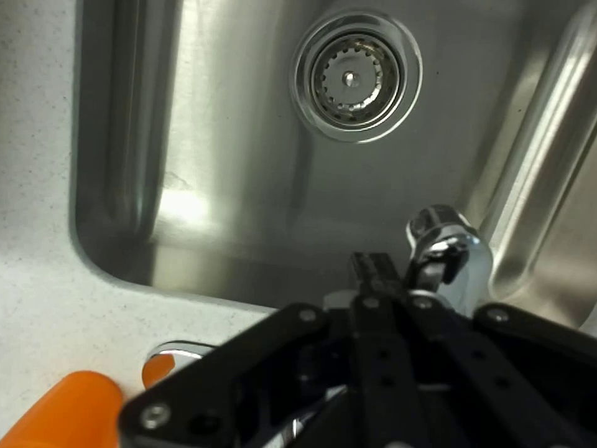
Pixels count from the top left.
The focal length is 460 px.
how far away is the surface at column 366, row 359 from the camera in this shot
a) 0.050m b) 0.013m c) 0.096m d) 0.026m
c
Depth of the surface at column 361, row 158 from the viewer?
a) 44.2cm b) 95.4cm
a
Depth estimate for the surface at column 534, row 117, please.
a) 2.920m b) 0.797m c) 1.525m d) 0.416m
d
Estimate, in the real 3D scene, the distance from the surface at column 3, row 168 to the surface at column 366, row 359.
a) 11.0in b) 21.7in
a
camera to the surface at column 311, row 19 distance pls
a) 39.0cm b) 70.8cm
a
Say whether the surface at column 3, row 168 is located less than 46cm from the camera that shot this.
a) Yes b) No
a
